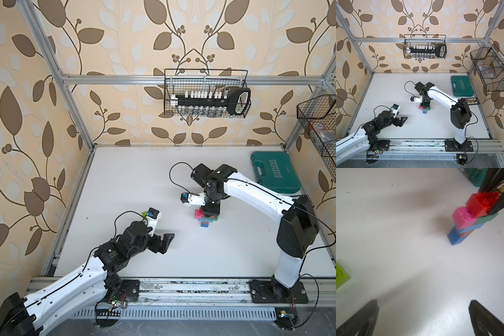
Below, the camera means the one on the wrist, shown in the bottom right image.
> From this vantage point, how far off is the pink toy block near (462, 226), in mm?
Looks like 173 mm.
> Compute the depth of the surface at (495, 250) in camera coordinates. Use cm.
The surface at (495, 250) sits about 27.1 cm away.
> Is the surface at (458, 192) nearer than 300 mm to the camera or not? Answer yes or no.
No.
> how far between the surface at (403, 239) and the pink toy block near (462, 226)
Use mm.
It's about 130 mm.
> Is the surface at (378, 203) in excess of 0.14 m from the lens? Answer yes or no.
Yes.
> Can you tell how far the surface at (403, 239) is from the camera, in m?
About 0.219 m.
